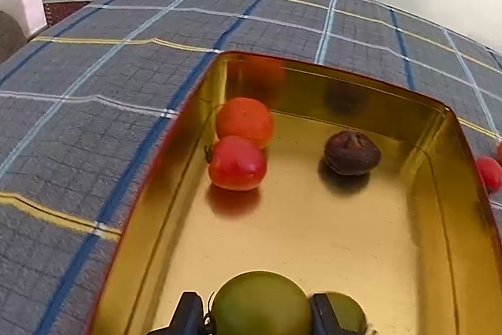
(1) If the camera image were flipped horizontally, on which side of the red fruit seen at column 237, row 164 would the dark brown fruit seen at column 351, row 154 appear, left or right?
Solution: left
(2) If someone meant to list the red fruit seen at column 237, row 164 and the dark brown fruit seen at column 351, row 154 from right to left but mistakenly went left to right, which would they name first, the red fruit seen at column 237, row 164 or the dark brown fruit seen at column 351, row 154?
Solution: the red fruit
